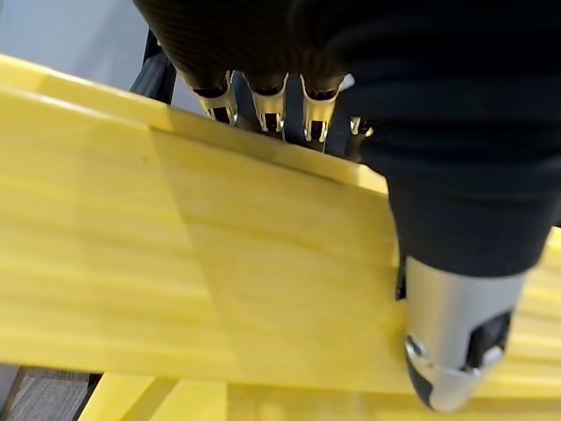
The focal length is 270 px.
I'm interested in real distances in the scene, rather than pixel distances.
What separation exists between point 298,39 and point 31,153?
7.6 centimetres

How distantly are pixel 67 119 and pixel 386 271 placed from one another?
10.9 centimetres

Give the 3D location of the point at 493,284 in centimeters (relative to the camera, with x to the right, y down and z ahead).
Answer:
(5.3, 1.5, 7.1)

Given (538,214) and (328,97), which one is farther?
(328,97)

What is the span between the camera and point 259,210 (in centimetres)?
8.7

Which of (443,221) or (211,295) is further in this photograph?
(211,295)

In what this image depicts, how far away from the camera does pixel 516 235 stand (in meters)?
0.063

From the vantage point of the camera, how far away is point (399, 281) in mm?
91

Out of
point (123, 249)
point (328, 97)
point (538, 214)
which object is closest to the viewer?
point (538, 214)

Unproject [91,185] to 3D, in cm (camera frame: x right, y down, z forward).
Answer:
(-5.5, -1.1, 7.7)

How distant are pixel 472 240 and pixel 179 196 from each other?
0.079 m

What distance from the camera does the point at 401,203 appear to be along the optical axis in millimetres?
70

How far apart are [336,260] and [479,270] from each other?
41 mm

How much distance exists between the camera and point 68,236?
0.262 ft

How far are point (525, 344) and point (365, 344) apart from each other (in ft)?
0.264

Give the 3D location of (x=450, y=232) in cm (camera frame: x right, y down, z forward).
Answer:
(4.0, 0.2, 6.7)

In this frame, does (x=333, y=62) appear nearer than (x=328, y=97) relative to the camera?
Yes

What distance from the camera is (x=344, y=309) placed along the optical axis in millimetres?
102

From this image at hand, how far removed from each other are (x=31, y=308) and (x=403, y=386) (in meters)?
0.140

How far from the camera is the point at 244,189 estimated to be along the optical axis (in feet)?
0.277

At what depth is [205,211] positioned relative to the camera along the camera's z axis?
0.085 meters

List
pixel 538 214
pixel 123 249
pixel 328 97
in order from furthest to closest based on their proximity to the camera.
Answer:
1. pixel 328 97
2. pixel 123 249
3. pixel 538 214

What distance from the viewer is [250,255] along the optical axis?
0.297 feet
